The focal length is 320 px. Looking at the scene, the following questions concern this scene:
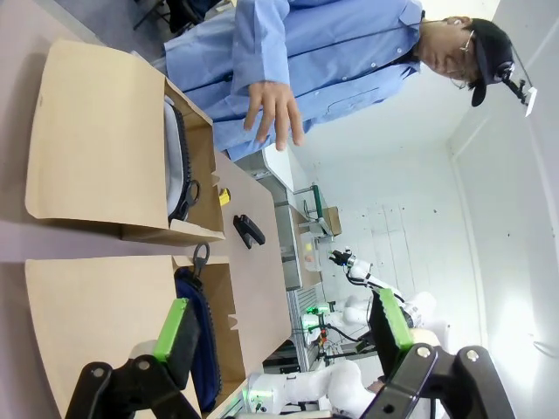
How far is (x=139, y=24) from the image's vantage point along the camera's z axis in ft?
5.533

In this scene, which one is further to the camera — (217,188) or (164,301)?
(217,188)

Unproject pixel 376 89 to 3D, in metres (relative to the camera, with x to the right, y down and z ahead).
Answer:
(0.252, -0.322, 0.750)

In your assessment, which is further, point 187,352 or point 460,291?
point 460,291

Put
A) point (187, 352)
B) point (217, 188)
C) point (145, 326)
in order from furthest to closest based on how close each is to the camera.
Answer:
point (217, 188)
point (145, 326)
point (187, 352)

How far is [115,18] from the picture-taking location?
1.495m

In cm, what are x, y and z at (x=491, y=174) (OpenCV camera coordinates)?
(228.6, -43.2, 287.2)

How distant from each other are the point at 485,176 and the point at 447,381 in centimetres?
370.7

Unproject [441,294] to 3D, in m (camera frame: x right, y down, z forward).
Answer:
(1.950, 0.967, 3.390)

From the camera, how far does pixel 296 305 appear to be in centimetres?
212.1

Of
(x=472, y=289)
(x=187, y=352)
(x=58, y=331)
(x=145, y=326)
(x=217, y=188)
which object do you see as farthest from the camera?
(x=472, y=289)

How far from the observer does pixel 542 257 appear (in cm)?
210.0

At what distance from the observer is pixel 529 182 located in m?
2.209

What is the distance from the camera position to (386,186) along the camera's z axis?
3.787 metres

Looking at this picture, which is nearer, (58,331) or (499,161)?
(58,331)

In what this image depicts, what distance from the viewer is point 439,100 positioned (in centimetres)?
292.9

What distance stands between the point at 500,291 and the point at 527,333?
25.54 inches

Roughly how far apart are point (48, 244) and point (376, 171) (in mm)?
3902

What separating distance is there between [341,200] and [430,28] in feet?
10.839

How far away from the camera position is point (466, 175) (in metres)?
3.424

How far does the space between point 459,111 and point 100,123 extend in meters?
3.744

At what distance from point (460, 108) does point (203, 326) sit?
11.983 ft

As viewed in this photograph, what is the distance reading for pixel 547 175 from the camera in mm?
1947
